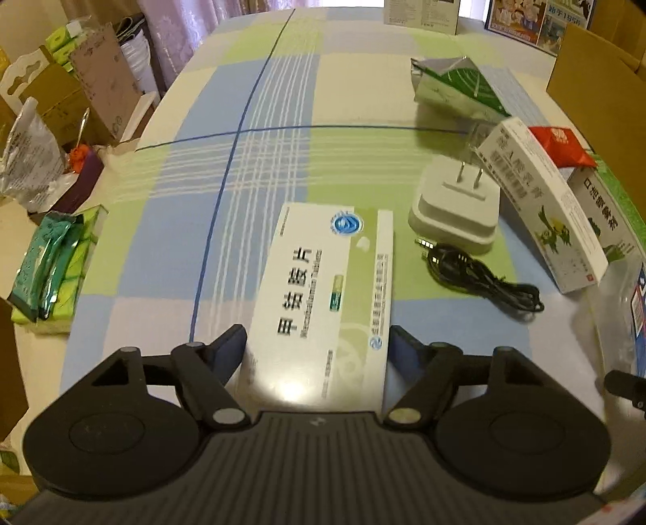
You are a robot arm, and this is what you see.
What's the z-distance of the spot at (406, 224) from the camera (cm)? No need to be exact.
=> 21 centimeters
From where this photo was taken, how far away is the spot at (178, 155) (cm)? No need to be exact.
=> 27 centimeters
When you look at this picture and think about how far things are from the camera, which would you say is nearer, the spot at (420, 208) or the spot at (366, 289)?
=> the spot at (366, 289)
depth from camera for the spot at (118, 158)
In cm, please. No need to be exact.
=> 71 centimeters
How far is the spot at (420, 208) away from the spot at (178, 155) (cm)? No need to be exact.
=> 23 centimeters
